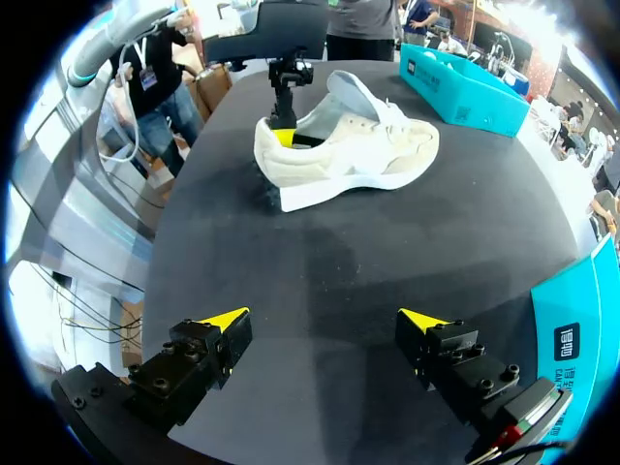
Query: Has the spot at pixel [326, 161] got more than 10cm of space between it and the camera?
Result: yes
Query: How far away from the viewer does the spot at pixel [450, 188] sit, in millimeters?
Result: That's 287mm.
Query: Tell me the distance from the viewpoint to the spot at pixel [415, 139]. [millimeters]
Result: Roughly 253mm from the viewpoint.
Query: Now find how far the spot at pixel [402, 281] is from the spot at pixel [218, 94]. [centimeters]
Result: Looks like 212.5cm.
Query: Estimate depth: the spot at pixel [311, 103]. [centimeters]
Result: It's about 43.7cm away.
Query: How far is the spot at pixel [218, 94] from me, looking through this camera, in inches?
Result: Looks like 54.3in.
